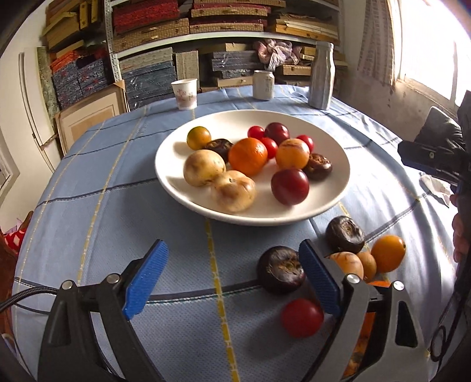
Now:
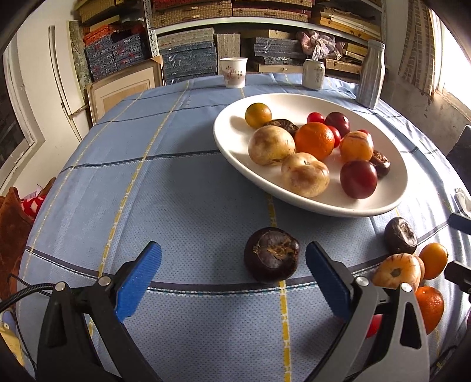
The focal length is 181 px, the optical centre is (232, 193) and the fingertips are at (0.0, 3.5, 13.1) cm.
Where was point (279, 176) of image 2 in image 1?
[210, 195]
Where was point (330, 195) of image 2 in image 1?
[262, 205]
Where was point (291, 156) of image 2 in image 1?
[218, 176]
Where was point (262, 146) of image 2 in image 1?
[192, 171]
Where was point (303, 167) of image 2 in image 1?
[226, 185]
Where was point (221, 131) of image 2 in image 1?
[162, 159]
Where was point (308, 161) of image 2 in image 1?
[234, 178]
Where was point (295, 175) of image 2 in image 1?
[220, 194]
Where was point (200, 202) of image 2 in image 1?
[149, 225]
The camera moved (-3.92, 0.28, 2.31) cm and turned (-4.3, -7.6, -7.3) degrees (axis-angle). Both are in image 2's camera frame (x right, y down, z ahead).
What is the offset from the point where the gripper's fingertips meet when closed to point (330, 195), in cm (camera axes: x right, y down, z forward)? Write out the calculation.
Match in image 1: (262, 205)
Lens distortion: too large to triangulate
Depth ~ 15.7 cm
Right of the camera ~ 9.5 cm
Down from the camera ~ 0.2 cm
From the fingertips = (right, down, depth) - fingertips = (9.5, 0.2, 15.7) - (0.0, 3.5, 13.1) = (9.5, -3.3, 2.6) cm
Between the fingers? no
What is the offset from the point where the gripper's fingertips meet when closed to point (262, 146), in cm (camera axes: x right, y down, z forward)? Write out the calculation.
Match in image 1: (192, 171)
Lens distortion: small
With the camera's turn undone = (192, 171) rotated by (4.3, 7.6, 7.3) degrees = (220, 154)
Disparity in x = 220 - 262 = -42 px
Pixels from centre = 220 - 232 = -12 px
Depth = (focal length * move right - pixels from centre * move ahead) / disparity = (181 * (-3.92) - (-12) * 2.31) / (-42) = (-709.52 - (-27.72)) / (-42) = -681.8 / (-42) = 16.2 cm
Right of the camera = (x - centre x) * depth / focal length = (262 - 232) * 16.2 / 181 = 2.7 cm
Down from the camera = (y - centre y) * depth / focal length = (146 - 193) * 16.2 / 181 = -4.2 cm
From the fingertips = (right, down, depth) - fingertips = (2.7, -4.2, 16.2) - (0.0, 3.5, 13.1) = (2.7, -7.7, 3.1) cm
Between the fingers? no
